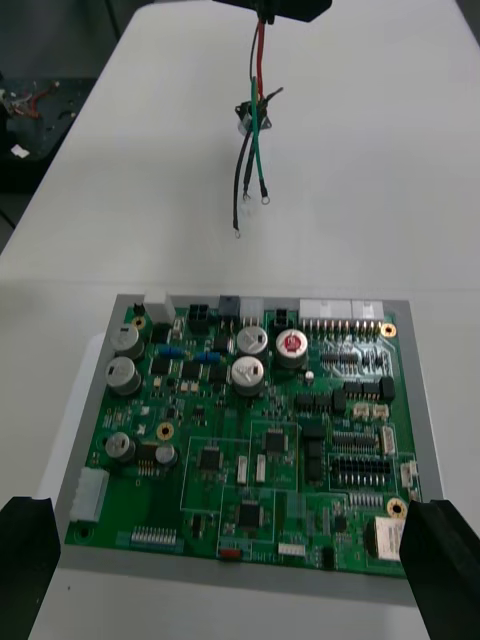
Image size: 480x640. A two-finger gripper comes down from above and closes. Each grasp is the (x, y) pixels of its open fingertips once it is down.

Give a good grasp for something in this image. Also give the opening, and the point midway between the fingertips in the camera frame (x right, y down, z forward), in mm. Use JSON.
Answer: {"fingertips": [[98, 403], [153, 358]], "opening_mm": 40, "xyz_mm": [-63, 35, 229]}

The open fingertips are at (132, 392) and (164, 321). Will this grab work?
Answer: No

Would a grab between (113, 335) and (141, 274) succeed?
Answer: No

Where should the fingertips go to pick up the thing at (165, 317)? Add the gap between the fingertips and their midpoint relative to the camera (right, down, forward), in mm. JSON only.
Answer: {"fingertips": [[146, 343], [176, 281]], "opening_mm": 49, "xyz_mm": [-46, -6, 251]}

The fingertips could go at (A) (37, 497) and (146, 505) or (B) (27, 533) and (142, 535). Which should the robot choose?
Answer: A

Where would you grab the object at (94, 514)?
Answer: [[60, 492], [124, 501]]

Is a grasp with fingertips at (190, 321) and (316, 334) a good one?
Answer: No

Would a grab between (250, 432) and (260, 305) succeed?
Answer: Yes

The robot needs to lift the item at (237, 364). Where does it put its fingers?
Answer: [[215, 369], [326, 363]]

